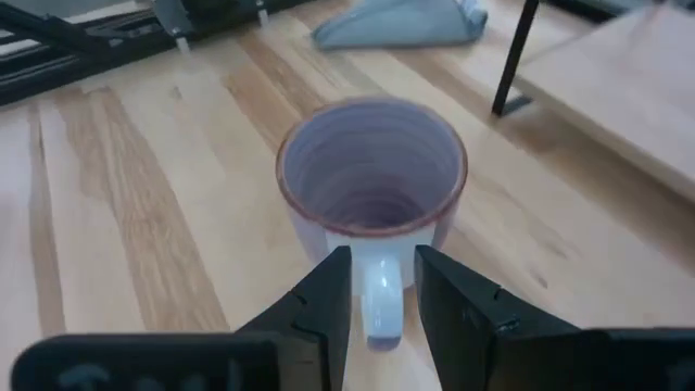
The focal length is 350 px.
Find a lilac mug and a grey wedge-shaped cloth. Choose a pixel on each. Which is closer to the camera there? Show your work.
Lilac mug: pixel (373, 164), depth ≈ 20.4 cm
Grey wedge-shaped cloth: pixel (382, 23), depth ≈ 39.5 cm
Compare the depths: 20.4 < 39.5
Closer: lilac mug
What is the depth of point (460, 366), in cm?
7.3
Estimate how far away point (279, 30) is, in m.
0.442
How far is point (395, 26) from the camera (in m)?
0.393
